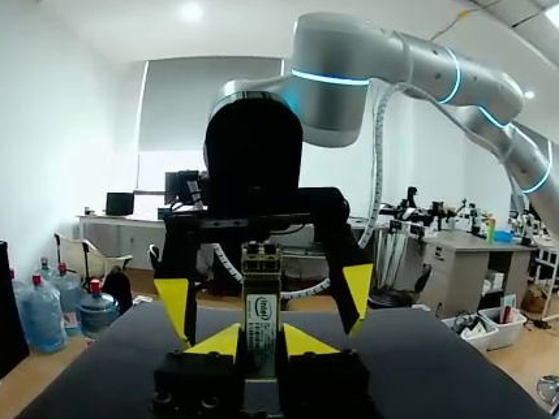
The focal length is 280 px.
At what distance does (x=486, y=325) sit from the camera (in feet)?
4.611

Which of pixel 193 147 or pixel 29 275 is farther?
pixel 193 147

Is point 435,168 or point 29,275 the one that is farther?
point 435,168

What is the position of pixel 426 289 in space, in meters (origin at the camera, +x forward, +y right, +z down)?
(1.779, 1.112, 0.580)

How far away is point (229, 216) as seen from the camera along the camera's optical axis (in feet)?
0.665

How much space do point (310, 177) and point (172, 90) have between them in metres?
1.859

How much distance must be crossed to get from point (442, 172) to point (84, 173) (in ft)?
12.653

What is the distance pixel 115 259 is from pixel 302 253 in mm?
1705

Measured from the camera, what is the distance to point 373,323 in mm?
513

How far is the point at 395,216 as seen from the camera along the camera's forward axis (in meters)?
2.264

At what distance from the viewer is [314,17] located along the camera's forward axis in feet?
0.844

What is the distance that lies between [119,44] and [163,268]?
123.44 inches

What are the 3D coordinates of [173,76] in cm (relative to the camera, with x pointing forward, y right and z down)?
(275.7, -119.7, -157.7)

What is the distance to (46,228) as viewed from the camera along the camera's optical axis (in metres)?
1.681

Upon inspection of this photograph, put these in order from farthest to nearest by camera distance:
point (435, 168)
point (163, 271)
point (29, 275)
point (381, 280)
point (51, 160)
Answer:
point (435, 168)
point (381, 280)
point (51, 160)
point (29, 275)
point (163, 271)

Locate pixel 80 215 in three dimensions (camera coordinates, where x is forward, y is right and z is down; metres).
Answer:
(2.083, -1.864, 0.032)

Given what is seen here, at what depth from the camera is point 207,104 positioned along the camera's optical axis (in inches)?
110.08

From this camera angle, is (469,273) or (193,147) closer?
(469,273)

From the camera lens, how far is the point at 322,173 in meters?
2.870

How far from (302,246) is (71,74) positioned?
9.572ft

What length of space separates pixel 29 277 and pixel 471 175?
4499 millimetres

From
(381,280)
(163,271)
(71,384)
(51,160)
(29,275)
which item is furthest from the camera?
(381,280)

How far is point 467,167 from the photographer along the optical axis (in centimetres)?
271.9
